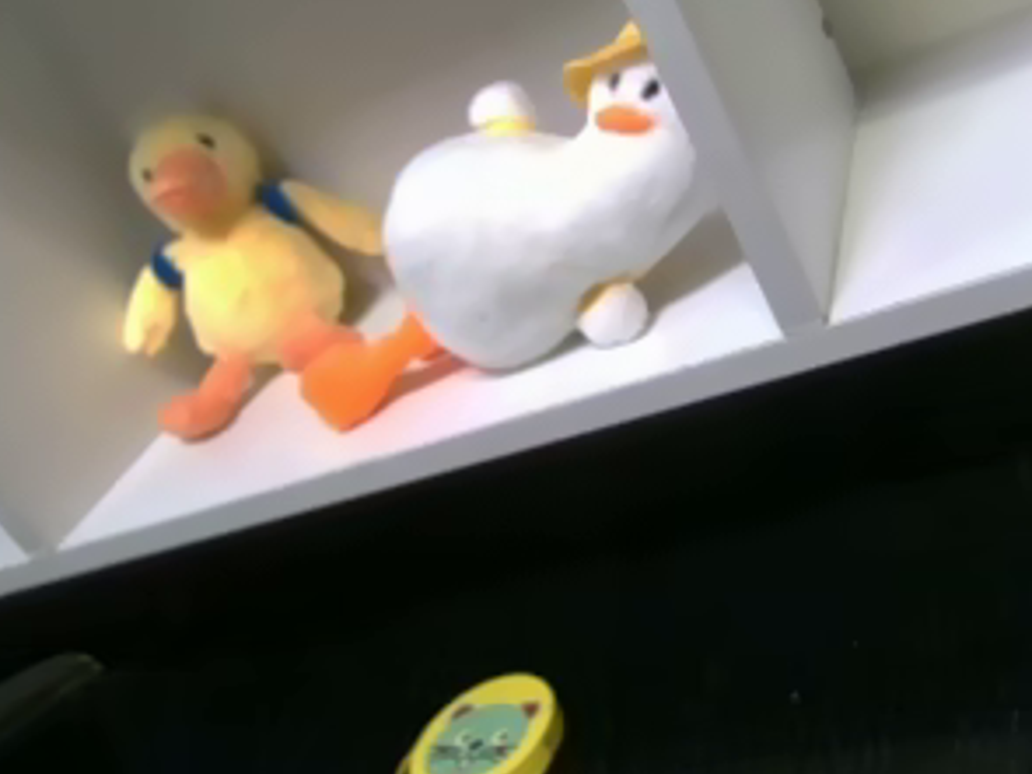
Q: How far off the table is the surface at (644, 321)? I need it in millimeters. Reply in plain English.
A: Relative to the table, the height of the surface at (644, 321) is 94 mm.
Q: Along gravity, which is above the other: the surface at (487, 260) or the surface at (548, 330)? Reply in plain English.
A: Of the surface at (487, 260) and the surface at (548, 330), the surface at (487, 260) is higher.
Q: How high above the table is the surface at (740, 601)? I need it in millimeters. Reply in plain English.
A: The surface at (740, 601) is 0 mm above the table.
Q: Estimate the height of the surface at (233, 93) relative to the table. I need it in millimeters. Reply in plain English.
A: Measured up from the table, the surface at (233, 93) is at 193 mm.
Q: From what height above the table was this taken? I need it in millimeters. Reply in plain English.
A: The lens's height over the table is 236 mm.
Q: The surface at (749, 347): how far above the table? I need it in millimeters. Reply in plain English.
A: Measured up from the table, the surface at (749, 347) is at 88 mm.
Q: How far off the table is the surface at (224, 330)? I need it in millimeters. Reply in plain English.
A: The surface at (224, 330) is 121 mm above the table.
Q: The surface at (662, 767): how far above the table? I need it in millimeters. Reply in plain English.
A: Measured up from the table, the surface at (662, 767) is at 0 mm.
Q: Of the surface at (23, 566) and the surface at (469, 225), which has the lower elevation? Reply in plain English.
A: Of the surface at (23, 566) and the surface at (469, 225), the surface at (23, 566) is lower.
